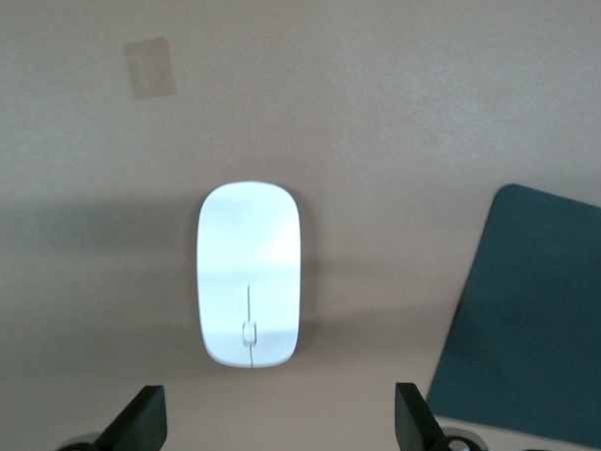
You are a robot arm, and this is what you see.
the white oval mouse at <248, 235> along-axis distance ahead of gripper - 6 cm
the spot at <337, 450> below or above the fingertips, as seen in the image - below
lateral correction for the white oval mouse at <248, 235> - left
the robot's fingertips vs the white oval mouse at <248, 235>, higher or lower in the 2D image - lower
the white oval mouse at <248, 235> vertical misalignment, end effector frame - 6 cm up
